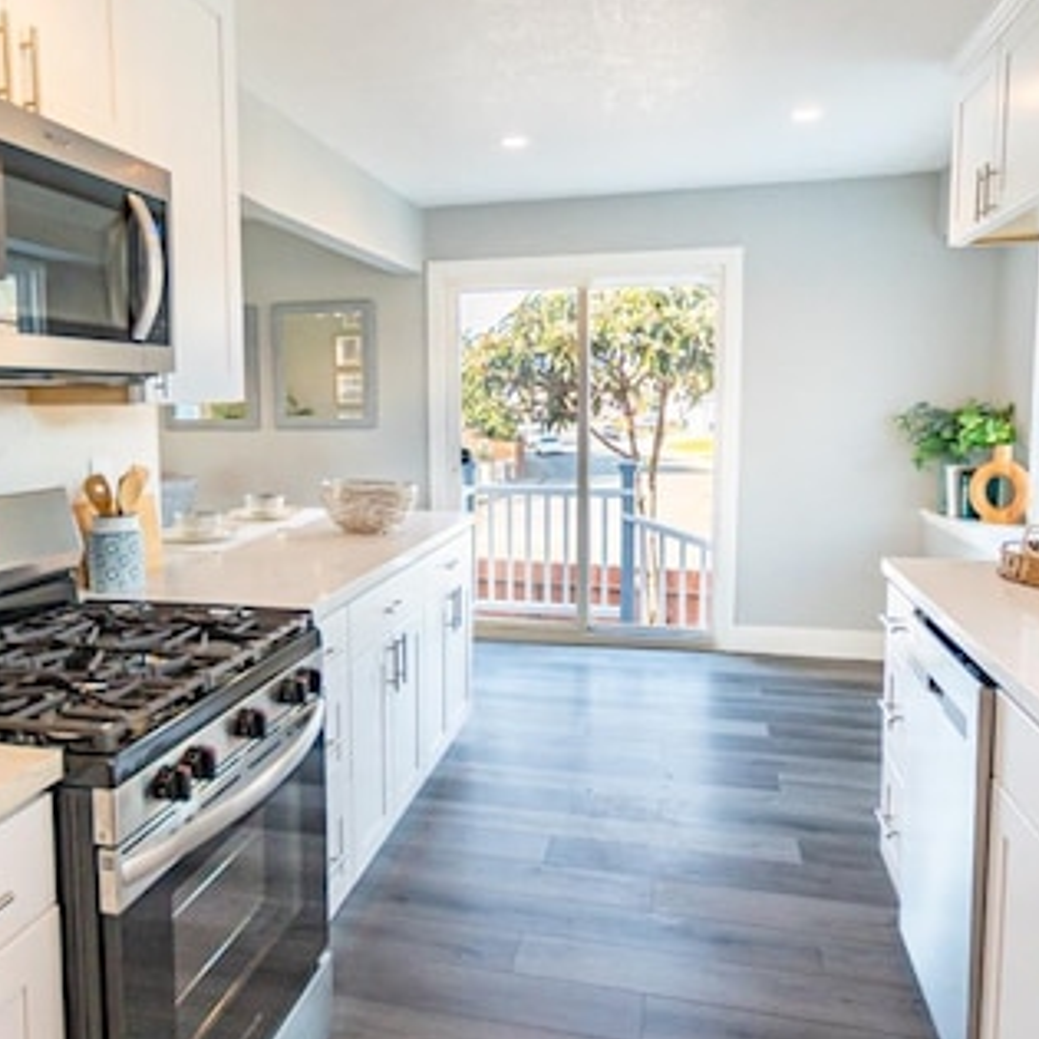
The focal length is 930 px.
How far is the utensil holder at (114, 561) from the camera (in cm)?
217.8
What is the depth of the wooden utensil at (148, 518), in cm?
246.9
